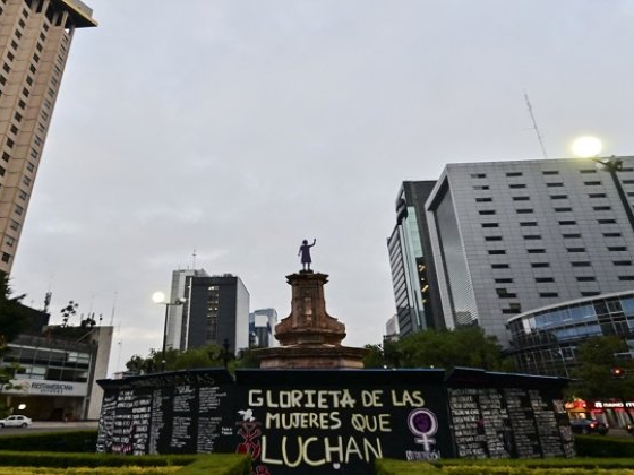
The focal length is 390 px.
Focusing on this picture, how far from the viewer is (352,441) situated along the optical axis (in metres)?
12.3

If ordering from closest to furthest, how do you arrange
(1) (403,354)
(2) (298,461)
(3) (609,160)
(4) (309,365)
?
(2) (298,461)
(3) (609,160)
(1) (403,354)
(4) (309,365)

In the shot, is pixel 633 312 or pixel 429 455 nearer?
pixel 429 455

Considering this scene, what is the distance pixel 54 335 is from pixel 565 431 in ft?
226

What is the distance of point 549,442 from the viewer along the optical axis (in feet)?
45.8

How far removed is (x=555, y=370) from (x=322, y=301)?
163ft

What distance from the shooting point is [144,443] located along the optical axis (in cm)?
1403

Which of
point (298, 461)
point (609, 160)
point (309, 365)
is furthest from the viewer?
point (309, 365)

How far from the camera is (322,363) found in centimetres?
2416

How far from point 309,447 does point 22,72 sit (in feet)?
286

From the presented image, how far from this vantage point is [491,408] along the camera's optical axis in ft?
44.0

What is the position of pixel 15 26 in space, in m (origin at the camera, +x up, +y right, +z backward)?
(39.76, -56.92, -70.70)

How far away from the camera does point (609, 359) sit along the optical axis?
43.8 metres

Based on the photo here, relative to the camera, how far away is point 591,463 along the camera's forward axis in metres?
9.77

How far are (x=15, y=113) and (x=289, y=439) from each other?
80.3 meters

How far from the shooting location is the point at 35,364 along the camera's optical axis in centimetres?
4991

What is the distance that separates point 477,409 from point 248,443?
299 inches

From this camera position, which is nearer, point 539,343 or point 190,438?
point 190,438

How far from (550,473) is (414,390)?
4.53 meters

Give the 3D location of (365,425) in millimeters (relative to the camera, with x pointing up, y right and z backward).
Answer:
(-6001, 1502, -12475)

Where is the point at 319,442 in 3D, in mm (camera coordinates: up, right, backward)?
(-6467, 61, -12266)

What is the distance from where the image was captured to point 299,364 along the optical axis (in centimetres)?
2405

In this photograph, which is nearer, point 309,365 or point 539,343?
point 309,365
